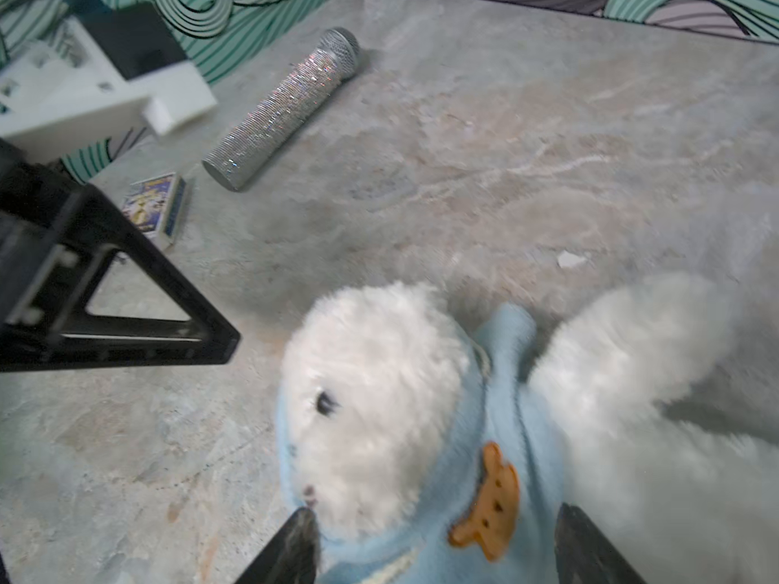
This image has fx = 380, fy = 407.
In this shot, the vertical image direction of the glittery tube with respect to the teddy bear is up.
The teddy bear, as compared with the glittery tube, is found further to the right in the image.
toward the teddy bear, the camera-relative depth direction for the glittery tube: closer
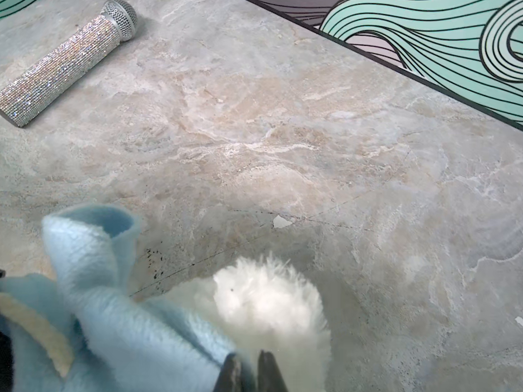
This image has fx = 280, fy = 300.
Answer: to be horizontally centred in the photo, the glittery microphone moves right.
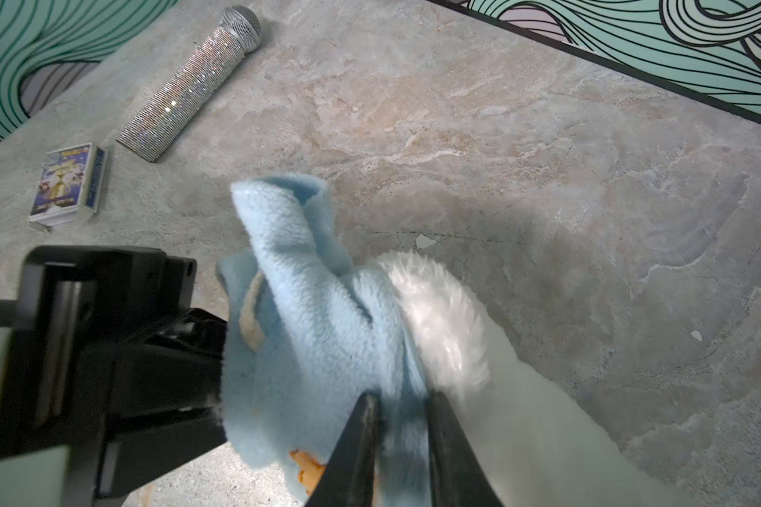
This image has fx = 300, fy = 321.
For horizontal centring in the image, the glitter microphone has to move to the right.
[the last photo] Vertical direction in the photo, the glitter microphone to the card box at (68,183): down.
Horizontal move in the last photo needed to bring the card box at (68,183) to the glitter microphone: right.
